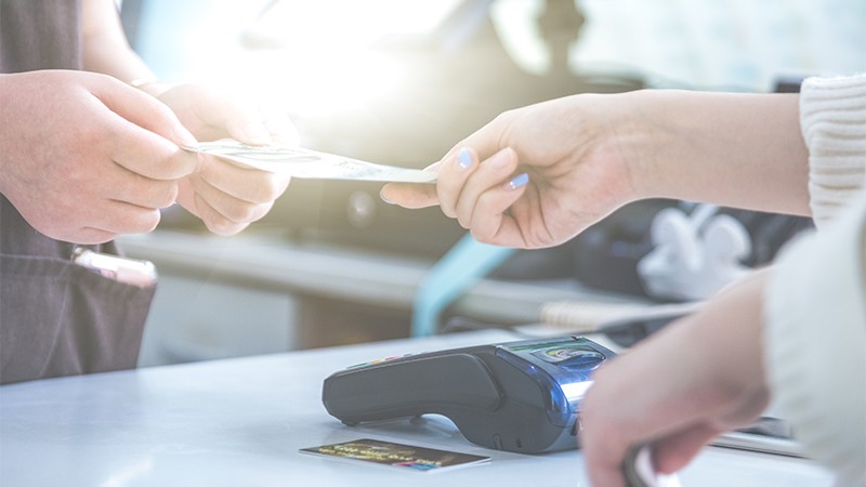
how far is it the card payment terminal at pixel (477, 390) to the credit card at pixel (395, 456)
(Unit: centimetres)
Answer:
Approximately 5.4 cm
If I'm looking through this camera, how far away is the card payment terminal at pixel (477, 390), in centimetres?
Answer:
Approximately 82.3 cm
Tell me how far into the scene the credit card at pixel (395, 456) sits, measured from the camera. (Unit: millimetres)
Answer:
Approximately 808 mm
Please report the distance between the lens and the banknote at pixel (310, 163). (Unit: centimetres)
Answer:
Approximately 85.4 cm
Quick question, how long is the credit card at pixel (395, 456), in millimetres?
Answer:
Approximately 93 mm
